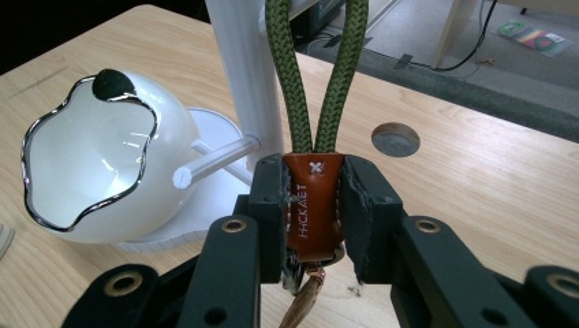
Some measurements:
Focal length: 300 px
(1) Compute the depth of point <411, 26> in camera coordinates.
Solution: 65.2 inches
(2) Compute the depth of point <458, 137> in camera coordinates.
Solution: 12.1 inches
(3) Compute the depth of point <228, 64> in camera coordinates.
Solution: 4.3 inches
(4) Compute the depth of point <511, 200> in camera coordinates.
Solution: 10.2 inches
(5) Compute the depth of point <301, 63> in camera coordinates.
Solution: 16.0 inches
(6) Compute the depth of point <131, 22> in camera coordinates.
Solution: 20.5 inches
